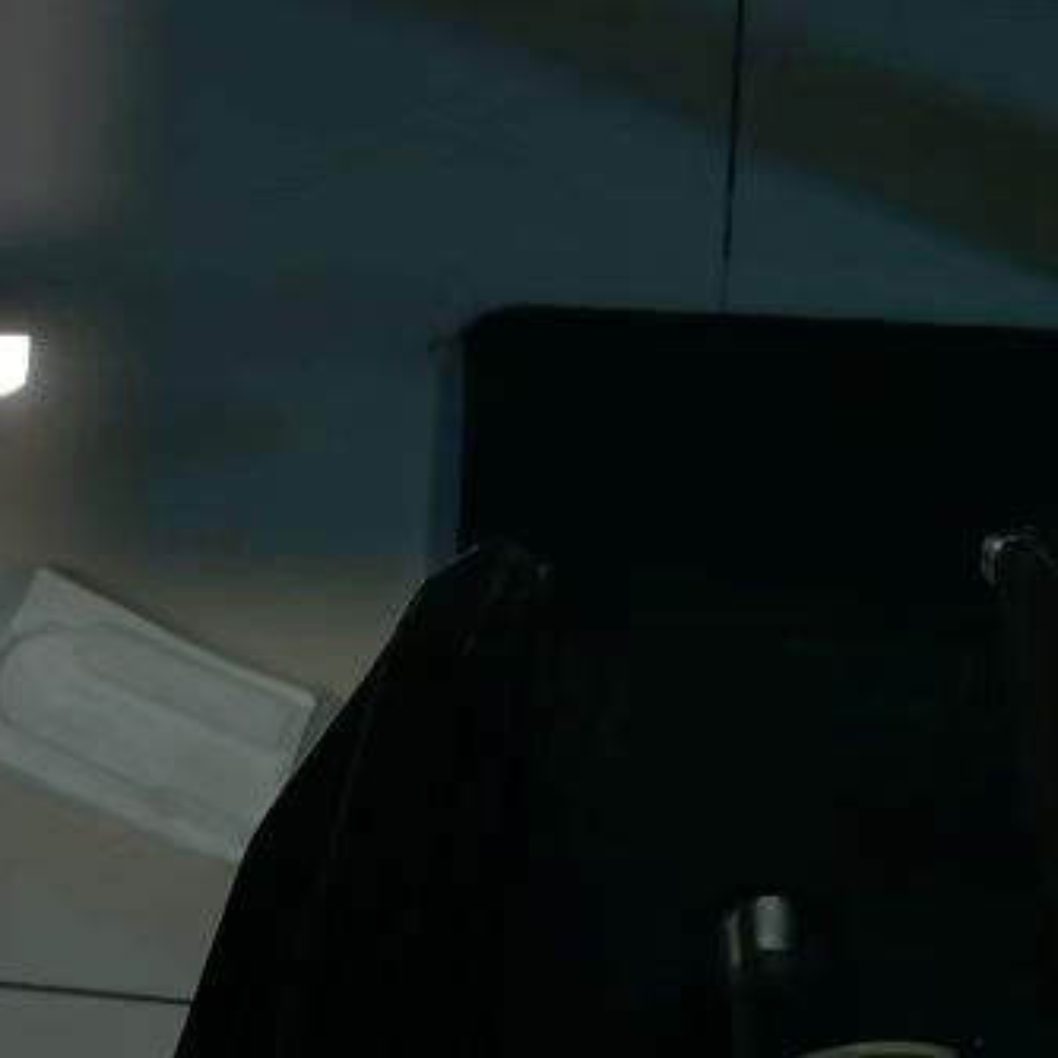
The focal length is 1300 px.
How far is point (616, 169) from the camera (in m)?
0.73
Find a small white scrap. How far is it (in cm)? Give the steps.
Position in the image: (93, 701)
Opposite edges: (88, 802), (169, 630)
Span in the image = √((169 - 88)² + (802 - 630)²) = 190 px
Real span ≈ 10.0 cm
Distance = focal length × real span / span in the image = 1300 × 10.0 / 190 = 68.4 cm
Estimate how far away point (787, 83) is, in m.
0.74
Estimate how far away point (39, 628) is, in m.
0.70
